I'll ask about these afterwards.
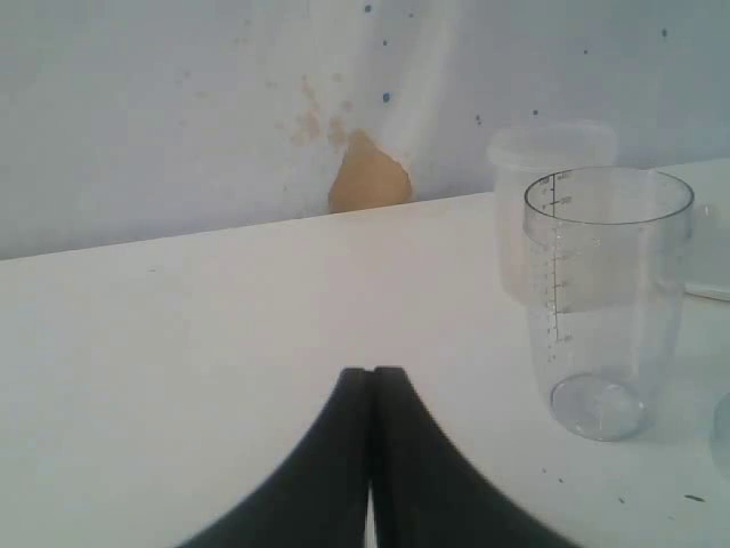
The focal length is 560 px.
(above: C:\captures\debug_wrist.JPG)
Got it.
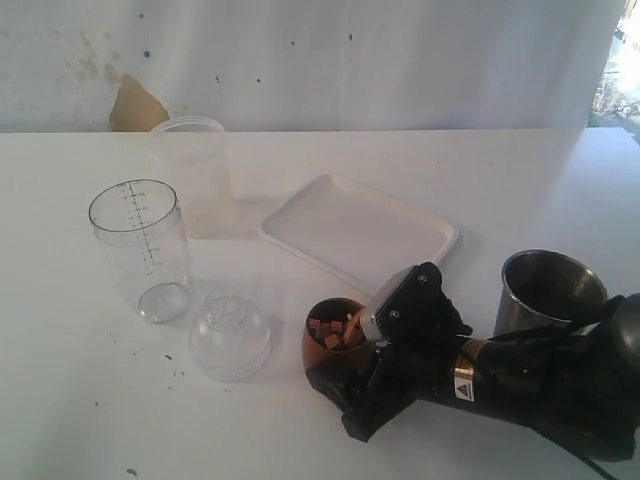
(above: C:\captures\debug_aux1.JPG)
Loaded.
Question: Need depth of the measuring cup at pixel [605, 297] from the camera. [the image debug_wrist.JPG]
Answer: approx. 288 mm

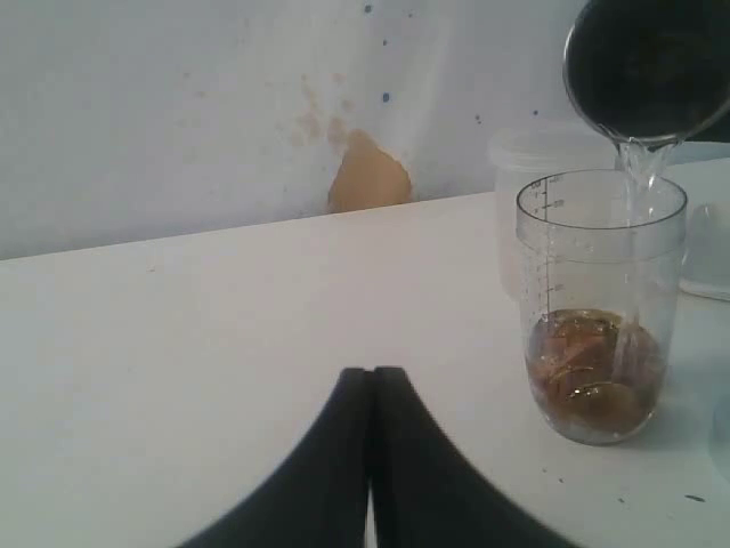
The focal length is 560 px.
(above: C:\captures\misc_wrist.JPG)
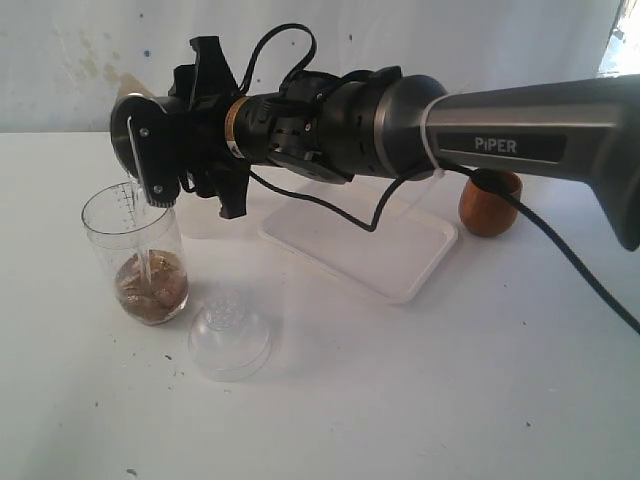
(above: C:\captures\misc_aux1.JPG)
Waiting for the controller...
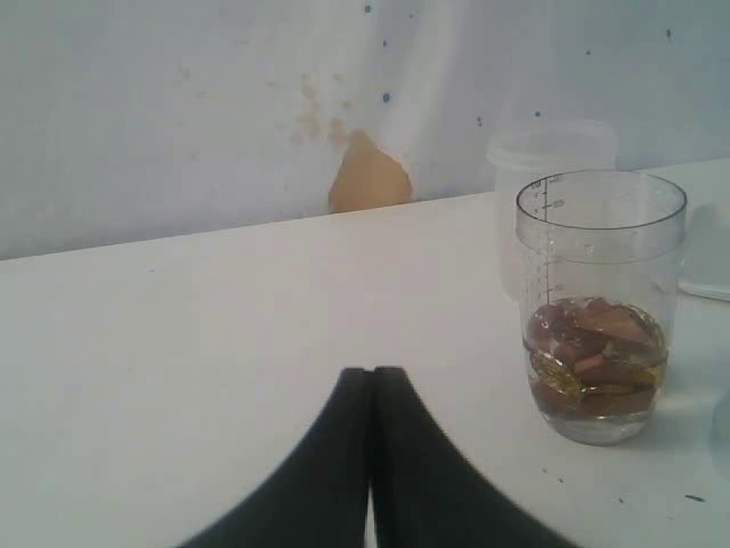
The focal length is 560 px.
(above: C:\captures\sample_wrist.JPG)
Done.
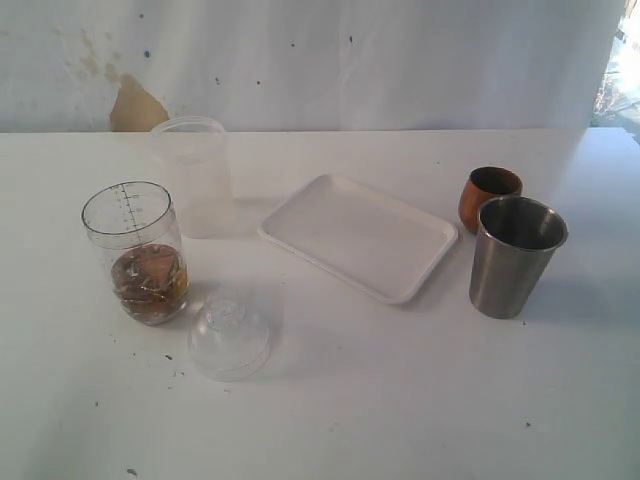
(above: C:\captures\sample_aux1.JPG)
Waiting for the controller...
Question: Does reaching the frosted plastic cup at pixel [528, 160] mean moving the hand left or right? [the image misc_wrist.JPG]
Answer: right

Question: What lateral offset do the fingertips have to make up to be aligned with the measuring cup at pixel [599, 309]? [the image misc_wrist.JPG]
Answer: 121 mm to the right

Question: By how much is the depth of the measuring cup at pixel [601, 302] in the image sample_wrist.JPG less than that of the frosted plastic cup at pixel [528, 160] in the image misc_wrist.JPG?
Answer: 126 mm

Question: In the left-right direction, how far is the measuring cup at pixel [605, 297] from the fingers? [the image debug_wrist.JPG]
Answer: 122 mm to the right

